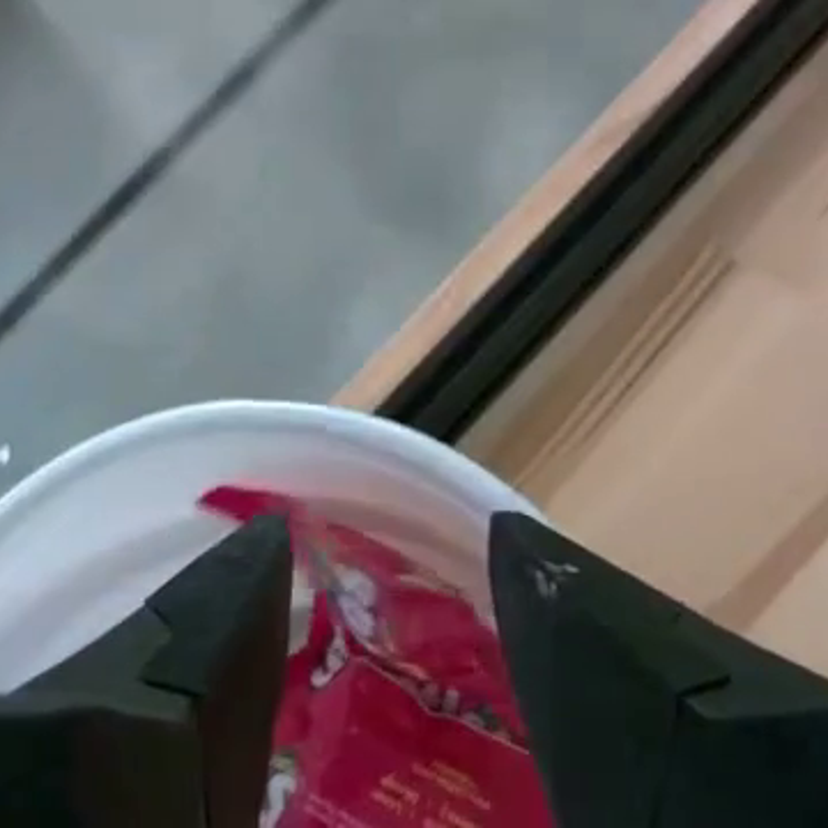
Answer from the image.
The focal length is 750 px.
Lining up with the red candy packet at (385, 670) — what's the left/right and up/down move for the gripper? 0.0 in to the left and 1.4 in down to line up with the red candy packet at (385, 670).
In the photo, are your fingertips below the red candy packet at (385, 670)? No.
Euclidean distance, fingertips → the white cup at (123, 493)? Roughly 2.3 in.
